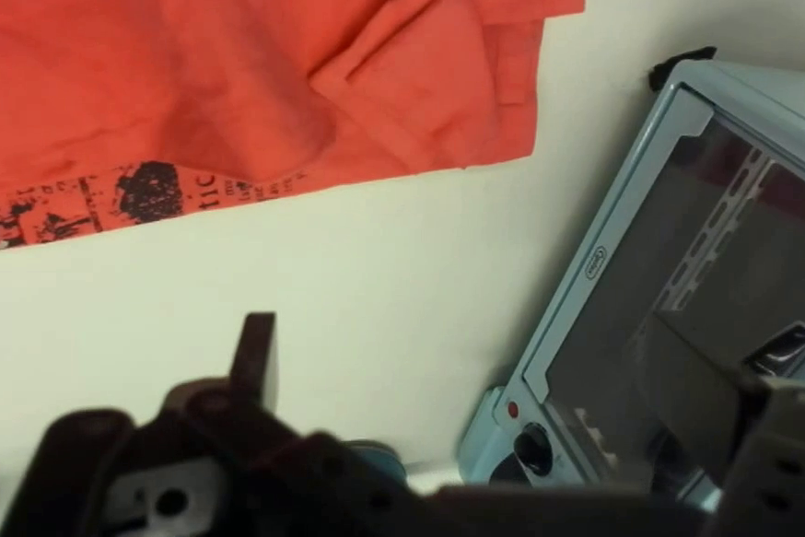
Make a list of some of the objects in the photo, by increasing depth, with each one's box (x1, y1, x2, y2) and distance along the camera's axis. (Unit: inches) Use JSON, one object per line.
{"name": "black plastic part", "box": [648, 46, 717, 93], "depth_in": 17.0}
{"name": "black plastic part", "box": [513, 423, 554, 476], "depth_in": 20.7}

